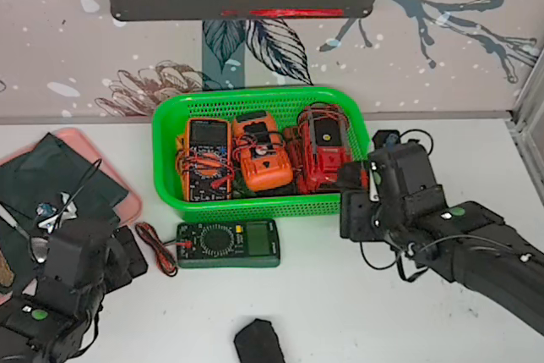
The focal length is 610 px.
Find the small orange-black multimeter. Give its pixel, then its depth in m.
(204, 147), 1.059 m
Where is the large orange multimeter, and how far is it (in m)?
(264, 161), 1.045 m
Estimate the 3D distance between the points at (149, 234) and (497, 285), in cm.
58.7
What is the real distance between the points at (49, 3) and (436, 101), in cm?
78.3
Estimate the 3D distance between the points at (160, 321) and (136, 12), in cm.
47.7
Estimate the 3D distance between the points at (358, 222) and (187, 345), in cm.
32.1
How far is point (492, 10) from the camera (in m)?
1.13
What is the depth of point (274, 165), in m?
1.04
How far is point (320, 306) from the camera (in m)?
0.98
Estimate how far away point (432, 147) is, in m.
0.76
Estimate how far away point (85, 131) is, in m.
1.22
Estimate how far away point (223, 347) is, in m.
0.93
